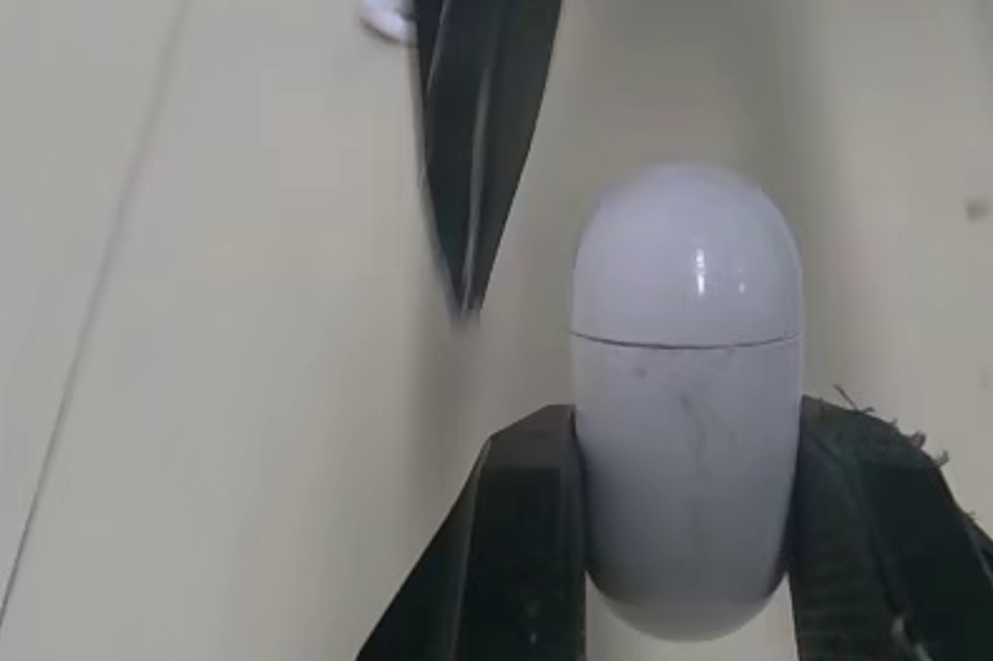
[INFO] the white earbud at column 687, row 275 width across: 1.9 cm
[INFO] the white earbud at column 687, row 275 distance to camera: 8.0 cm
[INFO] approx. length of the white earbud at column 687, row 275: 4.1 cm
